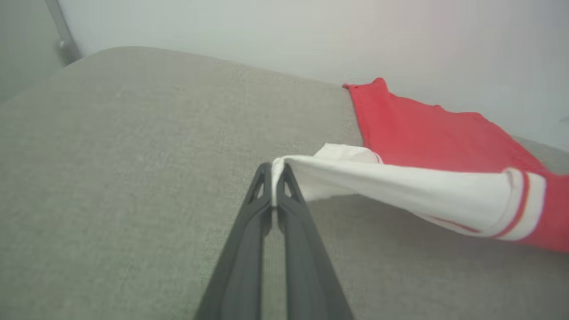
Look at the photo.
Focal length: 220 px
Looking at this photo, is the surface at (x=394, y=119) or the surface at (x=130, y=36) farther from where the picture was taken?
surface at (x=130, y=36)

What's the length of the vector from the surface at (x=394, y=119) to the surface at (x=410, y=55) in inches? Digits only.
11.3

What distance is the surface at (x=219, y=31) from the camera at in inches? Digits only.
20.2

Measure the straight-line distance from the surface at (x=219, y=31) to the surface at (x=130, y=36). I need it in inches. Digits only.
9.4

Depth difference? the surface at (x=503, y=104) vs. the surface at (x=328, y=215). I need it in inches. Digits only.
14.9

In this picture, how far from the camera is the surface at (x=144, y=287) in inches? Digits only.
5.2

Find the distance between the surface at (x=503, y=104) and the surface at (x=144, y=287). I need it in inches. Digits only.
33.3

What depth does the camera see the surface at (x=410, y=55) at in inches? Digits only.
20.0

